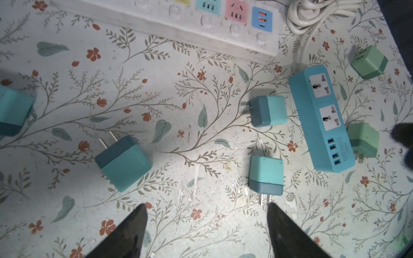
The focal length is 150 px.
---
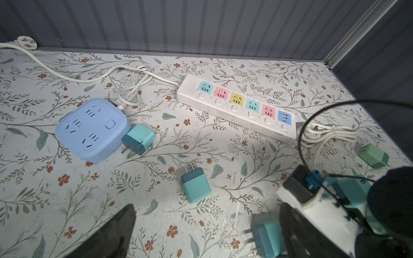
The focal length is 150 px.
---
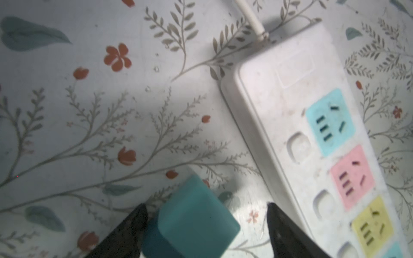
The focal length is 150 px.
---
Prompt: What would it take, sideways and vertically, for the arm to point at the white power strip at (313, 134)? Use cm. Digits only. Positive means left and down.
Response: (-7.1, -4.2)

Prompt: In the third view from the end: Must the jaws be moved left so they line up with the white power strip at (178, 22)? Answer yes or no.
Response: yes

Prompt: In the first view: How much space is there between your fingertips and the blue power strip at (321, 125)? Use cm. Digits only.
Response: 22.4

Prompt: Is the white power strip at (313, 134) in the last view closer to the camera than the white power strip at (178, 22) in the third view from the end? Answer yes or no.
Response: yes

